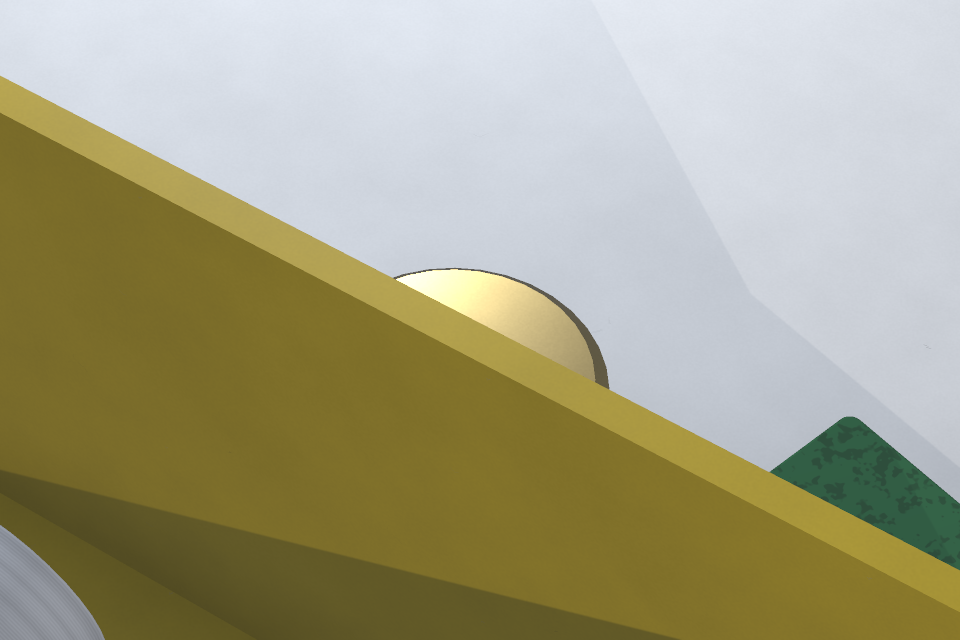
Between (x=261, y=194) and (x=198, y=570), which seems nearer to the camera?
(x=198, y=570)

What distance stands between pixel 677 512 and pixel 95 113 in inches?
13.39

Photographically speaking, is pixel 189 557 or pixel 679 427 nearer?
pixel 679 427

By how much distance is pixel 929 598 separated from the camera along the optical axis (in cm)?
66.9

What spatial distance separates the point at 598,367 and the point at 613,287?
0.216 feet

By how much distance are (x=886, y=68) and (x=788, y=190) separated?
0.199 feet

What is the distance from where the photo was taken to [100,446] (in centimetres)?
83.6

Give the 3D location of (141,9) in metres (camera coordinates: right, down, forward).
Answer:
(-0.106, -0.097, 1.011)

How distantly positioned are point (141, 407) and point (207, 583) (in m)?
0.067

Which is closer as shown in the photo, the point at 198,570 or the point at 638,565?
the point at 638,565

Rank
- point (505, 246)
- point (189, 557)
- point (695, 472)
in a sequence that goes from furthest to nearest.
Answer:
1. point (505, 246)
2. point (189, 557)
3. point (695, 472)

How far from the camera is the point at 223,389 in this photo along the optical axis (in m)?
0.779

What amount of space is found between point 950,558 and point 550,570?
14.0 cm

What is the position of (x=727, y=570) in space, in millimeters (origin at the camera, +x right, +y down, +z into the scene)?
(54, 55, 706)

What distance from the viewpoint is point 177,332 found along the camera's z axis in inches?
30.44

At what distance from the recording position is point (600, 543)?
72.8cm

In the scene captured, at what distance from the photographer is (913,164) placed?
974 mm

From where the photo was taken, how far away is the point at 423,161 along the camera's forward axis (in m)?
0.972

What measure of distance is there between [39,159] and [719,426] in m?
0.240

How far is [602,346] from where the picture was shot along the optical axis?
0.928 metres

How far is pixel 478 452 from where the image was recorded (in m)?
0.732

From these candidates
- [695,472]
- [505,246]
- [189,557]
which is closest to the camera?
[695,472]

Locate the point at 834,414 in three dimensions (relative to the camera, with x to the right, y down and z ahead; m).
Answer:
(0.100, 0.027, 0.913)
